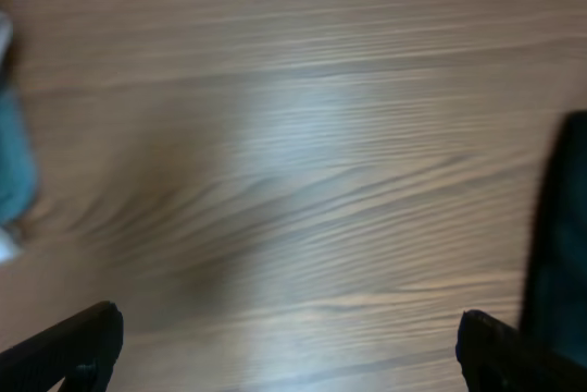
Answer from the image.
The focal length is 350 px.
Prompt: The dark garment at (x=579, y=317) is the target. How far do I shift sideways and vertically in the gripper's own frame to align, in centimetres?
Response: You'd move 27.5 cm to the right and 17.8 cm down.

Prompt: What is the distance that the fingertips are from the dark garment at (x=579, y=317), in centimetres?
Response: 37.4 cm from the fingertips.

